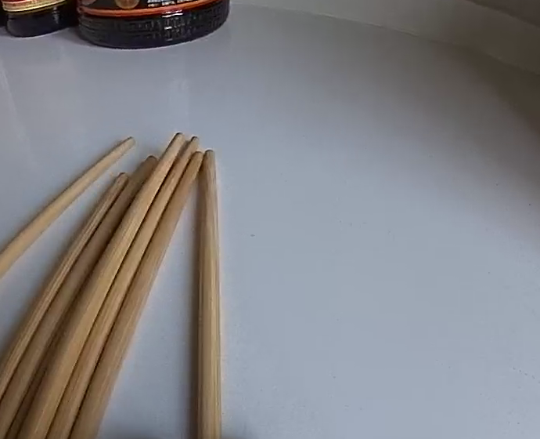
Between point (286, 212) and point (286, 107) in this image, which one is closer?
point (286, 212)

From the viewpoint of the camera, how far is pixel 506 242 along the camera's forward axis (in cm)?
19.1

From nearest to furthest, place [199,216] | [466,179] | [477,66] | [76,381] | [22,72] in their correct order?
[76,381], [199,216], [466,179], [22,72], [477,66]

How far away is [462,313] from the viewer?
16.1 centimetres

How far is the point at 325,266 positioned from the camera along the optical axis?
0.556ft

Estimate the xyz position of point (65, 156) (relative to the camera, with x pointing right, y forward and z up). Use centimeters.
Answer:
(-9.1, 20.5, 3.3)

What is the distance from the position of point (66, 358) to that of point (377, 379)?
95 millimetres

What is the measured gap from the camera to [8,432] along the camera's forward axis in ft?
0.369

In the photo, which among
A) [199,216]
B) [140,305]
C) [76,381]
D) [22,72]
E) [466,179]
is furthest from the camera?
[22,72]

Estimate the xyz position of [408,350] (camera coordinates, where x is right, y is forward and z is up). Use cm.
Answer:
(4.5, 14.8, -4.0)

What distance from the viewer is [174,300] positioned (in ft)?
0.503

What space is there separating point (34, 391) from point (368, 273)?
0.386 feet

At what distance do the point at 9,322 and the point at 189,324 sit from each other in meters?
0.062

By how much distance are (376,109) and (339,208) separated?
0.087 m

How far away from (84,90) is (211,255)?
145 millimetres

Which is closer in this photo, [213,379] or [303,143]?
[213,379]

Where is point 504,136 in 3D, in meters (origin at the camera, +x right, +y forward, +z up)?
(0.133, 0.254, 0.055)

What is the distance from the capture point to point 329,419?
5.07 inches

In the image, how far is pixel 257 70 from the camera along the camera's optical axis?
0.269 meters

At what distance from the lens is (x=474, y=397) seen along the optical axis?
0.138 m

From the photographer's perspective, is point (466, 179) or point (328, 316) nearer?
point (328, 316)

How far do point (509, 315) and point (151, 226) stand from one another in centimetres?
13.6

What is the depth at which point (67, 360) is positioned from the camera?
0.128 metres
